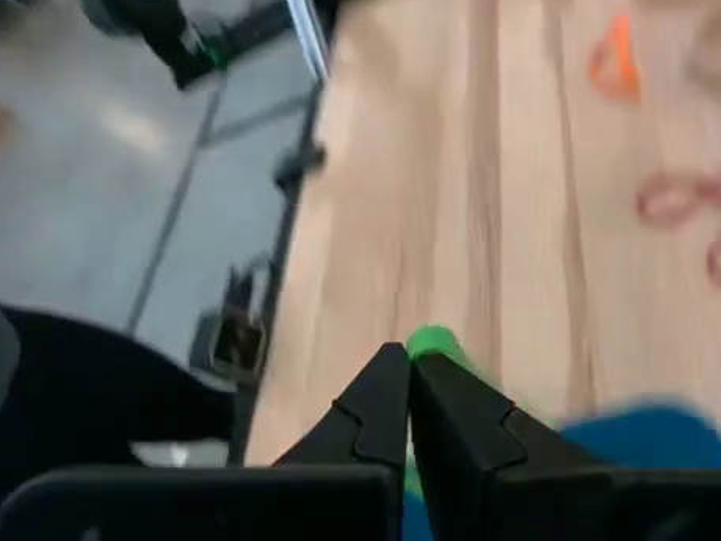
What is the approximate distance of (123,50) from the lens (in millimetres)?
3919

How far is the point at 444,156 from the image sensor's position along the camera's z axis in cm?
38.3

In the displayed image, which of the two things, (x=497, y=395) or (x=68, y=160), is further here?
(x=68, y=160)

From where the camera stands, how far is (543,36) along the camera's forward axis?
0.383m

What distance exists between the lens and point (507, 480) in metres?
0.054

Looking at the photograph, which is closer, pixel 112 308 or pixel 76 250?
pixel 112 308

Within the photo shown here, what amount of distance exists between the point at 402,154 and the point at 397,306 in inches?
5.37

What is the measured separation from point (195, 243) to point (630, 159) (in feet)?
6.412

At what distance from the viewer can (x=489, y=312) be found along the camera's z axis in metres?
0.302

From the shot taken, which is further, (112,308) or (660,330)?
(112,308)

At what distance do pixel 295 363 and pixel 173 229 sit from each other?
6.628 ft

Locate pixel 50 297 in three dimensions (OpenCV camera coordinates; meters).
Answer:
(-1.625, 0.141, 2.620)

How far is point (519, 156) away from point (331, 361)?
0.623 feet

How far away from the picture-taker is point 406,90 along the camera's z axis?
17.62 inches

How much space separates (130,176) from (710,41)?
2888 millimetres

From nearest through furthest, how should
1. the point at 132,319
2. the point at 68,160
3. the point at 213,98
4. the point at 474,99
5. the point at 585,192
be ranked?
the point at 585,192, the point at 474,99, the point at 132,319, the point at 213,98, the point at 68,160

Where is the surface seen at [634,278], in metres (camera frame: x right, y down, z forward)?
(0.143, 0.004, 0.265)

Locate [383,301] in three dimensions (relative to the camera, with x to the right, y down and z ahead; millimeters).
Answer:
(16, 22, 351)

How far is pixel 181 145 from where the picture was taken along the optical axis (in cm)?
258.7

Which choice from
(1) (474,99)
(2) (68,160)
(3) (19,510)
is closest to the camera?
(3) (19,510)

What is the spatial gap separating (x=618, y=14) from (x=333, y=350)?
12.06 inches

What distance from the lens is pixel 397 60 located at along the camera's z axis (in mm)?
475

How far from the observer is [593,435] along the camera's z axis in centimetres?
19.8
